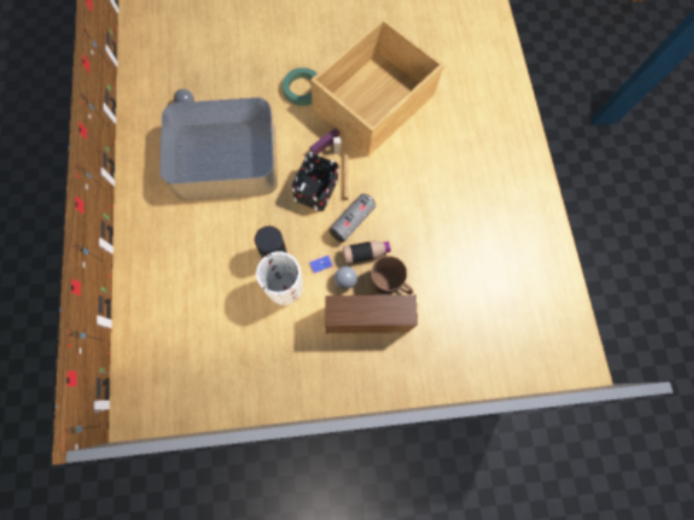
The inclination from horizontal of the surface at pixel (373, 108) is 0 degrees.
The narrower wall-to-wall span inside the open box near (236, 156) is 22.5 cm.
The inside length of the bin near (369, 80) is 25.6 cm.
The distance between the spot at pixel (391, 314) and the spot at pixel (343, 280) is 15.8 cm.
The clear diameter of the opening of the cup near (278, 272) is 8.8 cm.
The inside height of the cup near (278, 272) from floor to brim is 14.2 cm.
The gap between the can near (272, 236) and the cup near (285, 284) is 1.3 cm.
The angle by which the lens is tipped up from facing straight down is 17 degrees.
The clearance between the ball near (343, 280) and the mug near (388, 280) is 3.2 cm.
